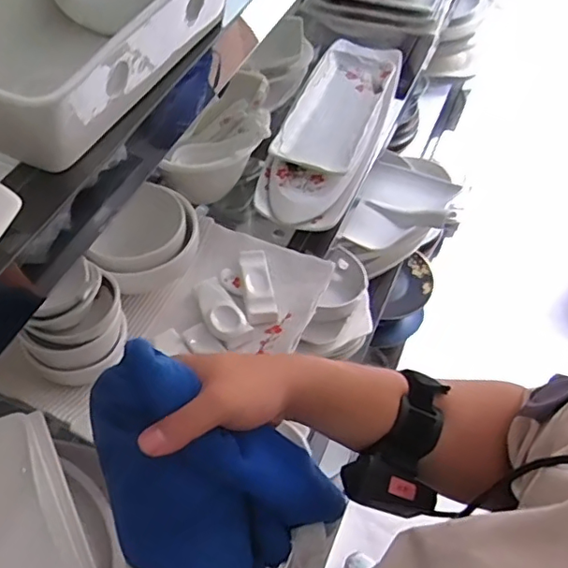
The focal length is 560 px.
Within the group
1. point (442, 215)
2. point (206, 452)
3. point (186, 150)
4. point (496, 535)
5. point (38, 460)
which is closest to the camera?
point (496, 535)

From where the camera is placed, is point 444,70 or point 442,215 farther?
point 444,70

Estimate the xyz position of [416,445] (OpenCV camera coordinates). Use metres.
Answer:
(0.099, 0.124, 0.437)

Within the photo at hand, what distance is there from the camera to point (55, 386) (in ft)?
1.835

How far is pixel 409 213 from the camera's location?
1134 mm

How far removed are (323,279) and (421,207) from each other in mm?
560

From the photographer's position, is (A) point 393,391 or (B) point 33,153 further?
(A) point 393,391

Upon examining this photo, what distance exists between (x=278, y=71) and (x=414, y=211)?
14.36 inches

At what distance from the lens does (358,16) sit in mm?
1123

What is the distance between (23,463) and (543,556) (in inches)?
16.75

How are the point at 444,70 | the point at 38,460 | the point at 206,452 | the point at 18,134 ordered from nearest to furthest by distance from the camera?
1. the point at 18,134
2. the point at 206,452
3. the point at 38,460
4. the point at 444,70

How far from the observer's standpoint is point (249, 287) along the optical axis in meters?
0.650

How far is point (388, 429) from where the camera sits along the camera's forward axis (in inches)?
17.02

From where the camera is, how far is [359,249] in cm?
111.3

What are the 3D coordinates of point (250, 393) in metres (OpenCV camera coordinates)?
(-0.024, 0.074, 0.371)

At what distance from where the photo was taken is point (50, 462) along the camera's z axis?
19.06 inches

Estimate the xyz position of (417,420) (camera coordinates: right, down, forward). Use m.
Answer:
(0.098, 0.104, 0.433)

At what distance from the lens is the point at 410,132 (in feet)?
4.769

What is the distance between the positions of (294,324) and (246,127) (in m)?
0.281

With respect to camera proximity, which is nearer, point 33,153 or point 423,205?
point 33,153

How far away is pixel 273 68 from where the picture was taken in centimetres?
101.9

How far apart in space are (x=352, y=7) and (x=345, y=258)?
488 mm

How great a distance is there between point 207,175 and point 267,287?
188 millimetres
